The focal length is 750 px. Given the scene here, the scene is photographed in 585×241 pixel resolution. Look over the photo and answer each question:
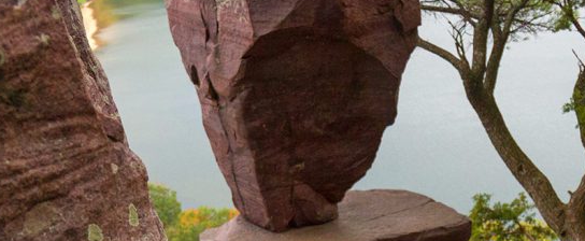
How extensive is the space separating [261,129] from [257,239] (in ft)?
4.04

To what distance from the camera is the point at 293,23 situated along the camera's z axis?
5.49 metres

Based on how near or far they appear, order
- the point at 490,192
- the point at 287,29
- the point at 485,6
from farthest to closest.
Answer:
the point at 490,192
the point at 485,6
the point at 287,29

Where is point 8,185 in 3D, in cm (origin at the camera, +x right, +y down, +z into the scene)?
(-78, 18, 200)

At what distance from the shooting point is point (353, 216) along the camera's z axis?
7.34m

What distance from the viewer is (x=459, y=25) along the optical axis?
33.8 feet

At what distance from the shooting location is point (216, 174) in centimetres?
1484

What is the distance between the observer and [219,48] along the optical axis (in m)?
5.87

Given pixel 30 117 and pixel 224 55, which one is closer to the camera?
pixel 30 117

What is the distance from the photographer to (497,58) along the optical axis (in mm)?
9404

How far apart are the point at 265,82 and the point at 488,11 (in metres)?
4.08

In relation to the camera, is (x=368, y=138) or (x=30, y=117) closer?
(x=30, y=117)

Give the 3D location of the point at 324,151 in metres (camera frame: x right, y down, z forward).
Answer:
(0.27, 0.26, 6.58)

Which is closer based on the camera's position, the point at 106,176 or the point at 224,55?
the point at 106,176

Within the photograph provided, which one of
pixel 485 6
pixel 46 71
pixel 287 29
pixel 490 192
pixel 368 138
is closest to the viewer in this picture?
pixel 46 71

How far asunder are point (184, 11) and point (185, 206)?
8417mm

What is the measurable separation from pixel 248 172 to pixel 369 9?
71.8 inches

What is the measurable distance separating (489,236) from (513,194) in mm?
6234

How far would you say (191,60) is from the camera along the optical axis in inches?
252

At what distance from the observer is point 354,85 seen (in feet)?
20.5

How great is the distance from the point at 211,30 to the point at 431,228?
2.84 metres

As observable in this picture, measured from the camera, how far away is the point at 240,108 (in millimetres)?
6001

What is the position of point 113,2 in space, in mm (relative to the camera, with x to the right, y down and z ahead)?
(-4342, -2854, 17771)
